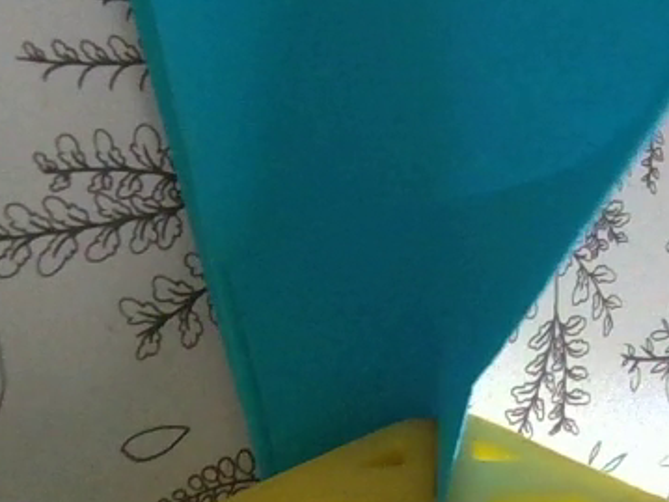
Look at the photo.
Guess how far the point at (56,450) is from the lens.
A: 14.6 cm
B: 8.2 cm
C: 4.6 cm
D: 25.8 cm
B
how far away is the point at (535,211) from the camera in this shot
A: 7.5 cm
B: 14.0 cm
A
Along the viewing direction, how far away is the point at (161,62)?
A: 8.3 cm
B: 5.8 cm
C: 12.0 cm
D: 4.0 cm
A
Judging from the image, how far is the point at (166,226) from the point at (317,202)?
1.8 cm
